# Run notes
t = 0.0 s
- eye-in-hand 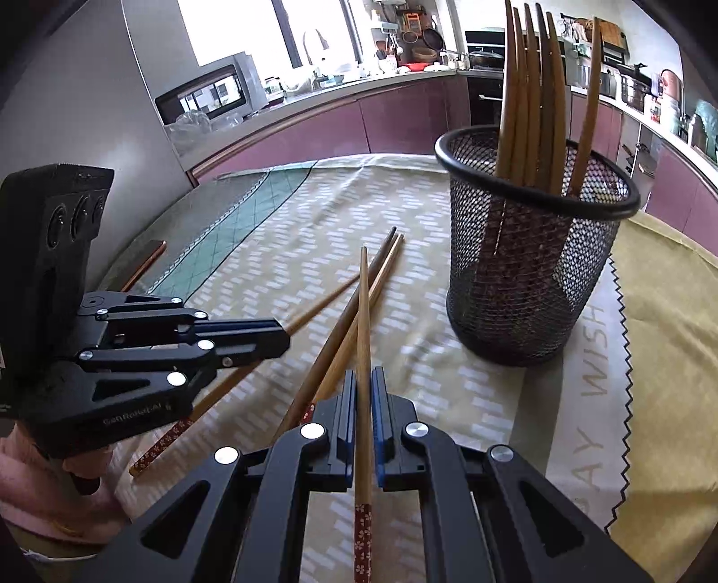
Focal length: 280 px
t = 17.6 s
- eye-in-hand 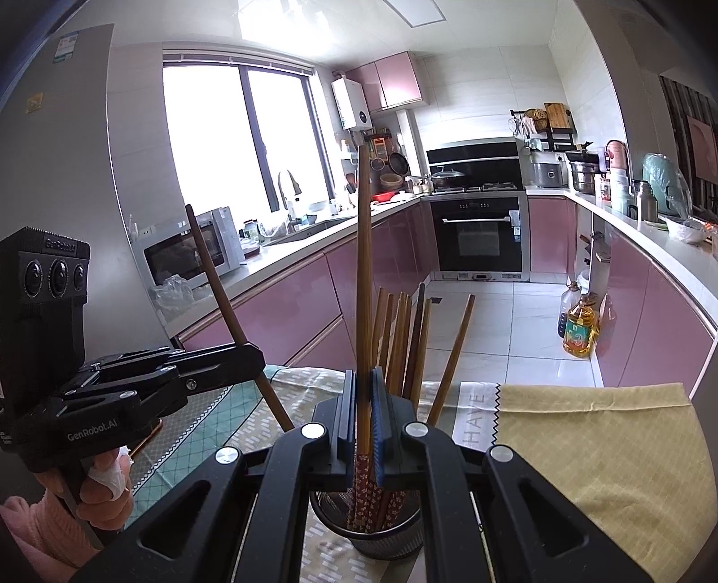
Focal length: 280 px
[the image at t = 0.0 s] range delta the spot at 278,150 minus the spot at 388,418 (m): 0.602
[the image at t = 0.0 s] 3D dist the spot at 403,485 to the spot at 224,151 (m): 0.761
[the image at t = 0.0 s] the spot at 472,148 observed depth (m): 0.109
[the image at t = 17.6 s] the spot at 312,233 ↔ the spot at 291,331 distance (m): 0.838
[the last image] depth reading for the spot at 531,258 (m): 1.928
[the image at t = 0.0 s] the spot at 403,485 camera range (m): 0.068
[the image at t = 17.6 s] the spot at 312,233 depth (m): 1.652
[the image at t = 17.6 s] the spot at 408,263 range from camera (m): 2.019
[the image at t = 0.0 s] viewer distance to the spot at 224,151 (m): 0.557
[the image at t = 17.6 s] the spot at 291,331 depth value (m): 1.030
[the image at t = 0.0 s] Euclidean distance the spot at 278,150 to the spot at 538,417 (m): 0.849
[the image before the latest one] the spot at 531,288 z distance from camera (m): 0.091
